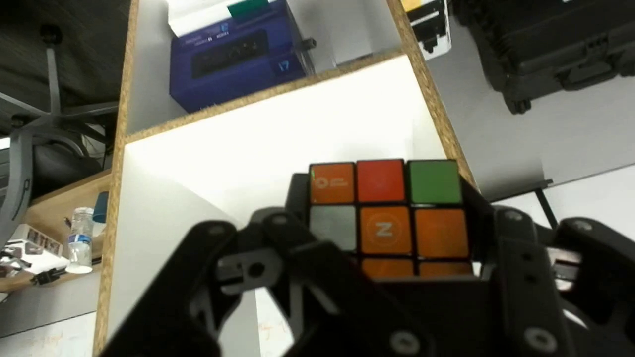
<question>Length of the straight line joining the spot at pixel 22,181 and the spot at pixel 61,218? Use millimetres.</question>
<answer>143 millimetres</answer>
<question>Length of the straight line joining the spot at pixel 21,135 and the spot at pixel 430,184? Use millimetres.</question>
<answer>1256 millimetres</answer>
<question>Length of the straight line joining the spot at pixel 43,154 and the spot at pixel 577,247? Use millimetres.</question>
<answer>1283 millimetres</answer>
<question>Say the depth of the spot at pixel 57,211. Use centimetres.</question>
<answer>103.8 centimetres</answer>
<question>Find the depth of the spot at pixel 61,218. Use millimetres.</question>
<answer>1075 millimetres</answer>
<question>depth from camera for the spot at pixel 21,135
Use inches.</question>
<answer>40.5 inches</answer>
